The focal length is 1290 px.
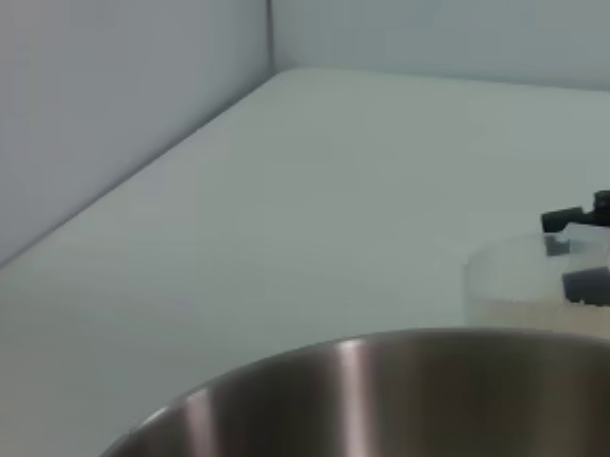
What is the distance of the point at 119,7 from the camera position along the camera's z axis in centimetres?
72.3

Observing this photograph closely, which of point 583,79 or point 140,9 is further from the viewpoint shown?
point 583,79

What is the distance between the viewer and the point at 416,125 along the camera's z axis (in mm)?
813

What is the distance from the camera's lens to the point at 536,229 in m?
0.67

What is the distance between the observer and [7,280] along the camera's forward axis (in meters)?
0.64

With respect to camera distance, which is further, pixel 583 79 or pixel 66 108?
pixel 583 79

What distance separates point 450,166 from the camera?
2.459 ft

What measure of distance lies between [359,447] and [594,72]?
501 mm

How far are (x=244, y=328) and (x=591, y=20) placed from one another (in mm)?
371

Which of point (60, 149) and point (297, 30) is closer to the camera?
point (60, 149)

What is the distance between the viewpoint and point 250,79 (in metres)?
0.89

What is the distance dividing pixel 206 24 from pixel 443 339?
447 millimetres

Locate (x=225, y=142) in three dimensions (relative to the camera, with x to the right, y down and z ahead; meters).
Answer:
(-0.049, -0.053, 0.801)

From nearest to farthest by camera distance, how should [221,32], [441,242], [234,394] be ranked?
1. [234,394]
2. [441,242]
3. [221,32]

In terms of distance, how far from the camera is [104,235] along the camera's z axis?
2.249ft

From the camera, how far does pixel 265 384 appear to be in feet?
1.29

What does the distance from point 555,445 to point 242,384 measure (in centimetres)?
10.3

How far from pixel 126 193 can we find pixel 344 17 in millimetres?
239

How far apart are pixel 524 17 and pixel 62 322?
401 millimetres

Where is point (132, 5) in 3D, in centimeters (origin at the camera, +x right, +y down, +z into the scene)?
(-9.8, -12.7, 73.4)

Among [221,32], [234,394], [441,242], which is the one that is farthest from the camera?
[221,32]

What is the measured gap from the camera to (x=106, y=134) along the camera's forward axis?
2.394 ft

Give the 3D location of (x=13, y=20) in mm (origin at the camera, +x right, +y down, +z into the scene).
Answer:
(-143, -103, 635)
